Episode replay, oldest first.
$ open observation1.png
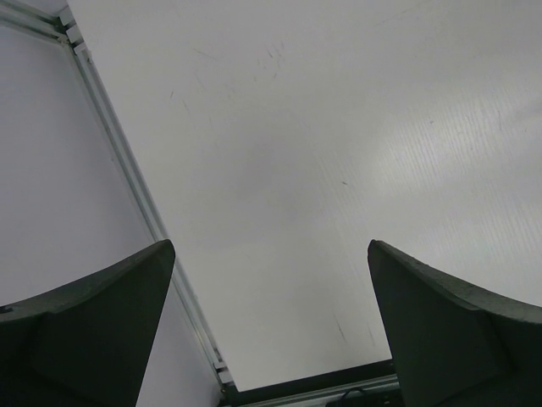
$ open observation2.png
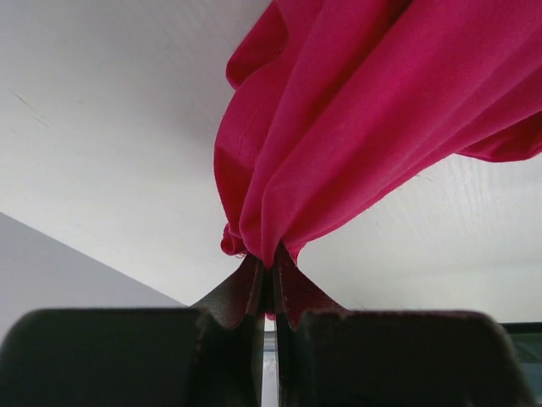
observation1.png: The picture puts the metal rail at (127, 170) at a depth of 55.9 centimeters.
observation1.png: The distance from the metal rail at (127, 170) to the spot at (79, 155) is 7.5 centimeters.
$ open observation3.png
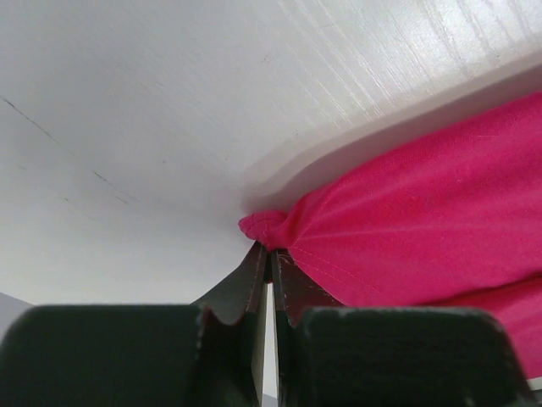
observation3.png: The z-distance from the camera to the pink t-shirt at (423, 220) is 14.5 centimeters.
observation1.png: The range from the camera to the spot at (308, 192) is 46.8 centimeters.
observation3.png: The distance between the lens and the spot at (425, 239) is 15.4 centimeters.
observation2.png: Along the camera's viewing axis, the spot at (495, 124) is 11.6 centimeters out.
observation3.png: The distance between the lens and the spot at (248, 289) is 8.9 centimeters.
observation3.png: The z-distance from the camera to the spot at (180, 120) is 12.2 centimeters.
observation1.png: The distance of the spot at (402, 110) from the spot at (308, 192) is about 16.0 centimeters.
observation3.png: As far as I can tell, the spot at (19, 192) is 15.0 centimeters from the camera.
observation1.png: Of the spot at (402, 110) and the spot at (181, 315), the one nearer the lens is the spot at (402, 110).
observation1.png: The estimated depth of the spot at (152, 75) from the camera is 49.4 centimeters.
